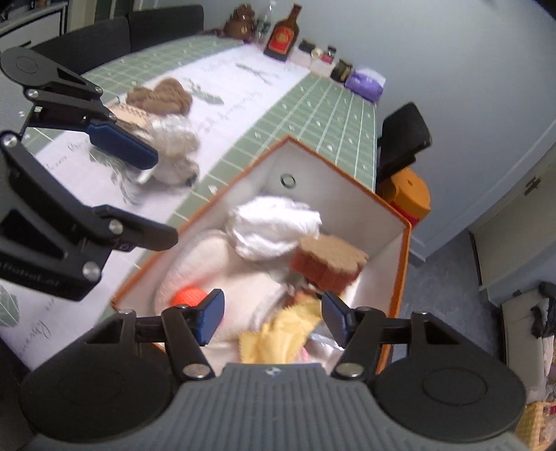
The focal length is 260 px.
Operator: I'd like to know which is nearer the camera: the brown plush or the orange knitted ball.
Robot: The orange knitted ball.
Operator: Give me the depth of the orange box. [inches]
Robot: Roughly 11 in.
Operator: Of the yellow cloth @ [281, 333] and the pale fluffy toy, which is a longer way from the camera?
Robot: The pale fluffy toy.
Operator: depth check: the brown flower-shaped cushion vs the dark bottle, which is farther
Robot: The dark bottle.
